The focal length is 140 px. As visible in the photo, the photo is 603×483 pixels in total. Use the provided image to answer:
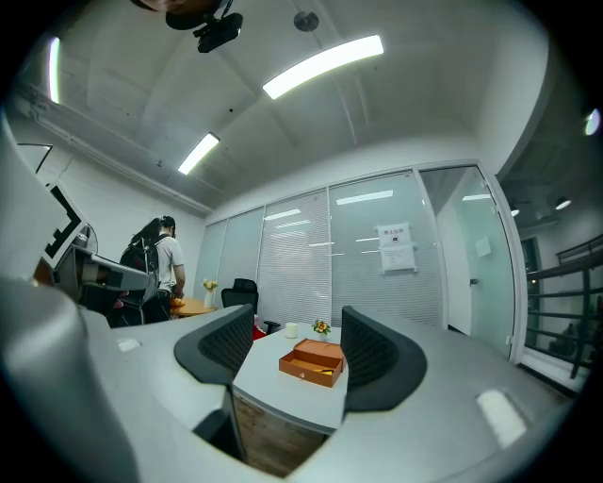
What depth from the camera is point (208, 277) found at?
8.478 ft

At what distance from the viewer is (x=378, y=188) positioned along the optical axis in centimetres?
146.0

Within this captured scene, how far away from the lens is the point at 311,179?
196.4 cm

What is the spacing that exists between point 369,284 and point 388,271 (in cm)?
21.8

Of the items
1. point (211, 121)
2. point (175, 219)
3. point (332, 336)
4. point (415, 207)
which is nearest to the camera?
point (332, 336)

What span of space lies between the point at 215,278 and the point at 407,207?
125.28 inches

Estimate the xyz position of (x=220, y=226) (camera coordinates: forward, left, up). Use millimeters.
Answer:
(2889, 1752, 261)

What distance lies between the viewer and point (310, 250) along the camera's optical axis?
165.8 centimetres

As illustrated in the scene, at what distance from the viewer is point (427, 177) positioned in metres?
1.225

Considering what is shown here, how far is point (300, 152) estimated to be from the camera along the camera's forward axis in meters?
2.271

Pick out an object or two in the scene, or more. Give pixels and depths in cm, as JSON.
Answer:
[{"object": "box", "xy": [312, 363], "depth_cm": 52.3}]

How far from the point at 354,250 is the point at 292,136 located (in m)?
2.225

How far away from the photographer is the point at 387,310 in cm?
109.8

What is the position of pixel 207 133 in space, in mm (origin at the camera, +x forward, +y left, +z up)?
(1408, 1194, 1366)

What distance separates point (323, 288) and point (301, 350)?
92.6 cm

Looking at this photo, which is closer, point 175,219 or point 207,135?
point 207,135

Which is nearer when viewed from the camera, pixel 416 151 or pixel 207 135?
pixel 416 151

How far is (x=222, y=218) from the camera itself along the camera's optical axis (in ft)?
9.548
